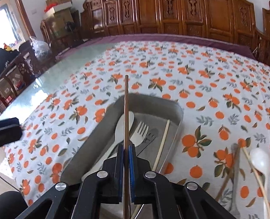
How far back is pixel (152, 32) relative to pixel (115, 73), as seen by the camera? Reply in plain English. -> 75.0 centimeters behind.
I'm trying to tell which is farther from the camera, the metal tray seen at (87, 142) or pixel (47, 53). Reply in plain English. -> Pixel (47, 53).
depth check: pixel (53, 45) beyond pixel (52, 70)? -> Yep.
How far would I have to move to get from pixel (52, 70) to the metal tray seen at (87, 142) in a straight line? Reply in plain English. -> About 72.5 centimeters.
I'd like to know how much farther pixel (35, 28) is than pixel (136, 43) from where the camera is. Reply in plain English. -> 72.4 centimeters.
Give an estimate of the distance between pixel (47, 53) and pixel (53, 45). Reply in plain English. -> approx 17.7 centimeters
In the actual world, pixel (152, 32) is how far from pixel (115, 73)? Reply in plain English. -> I'd say 103.3 centimeters.
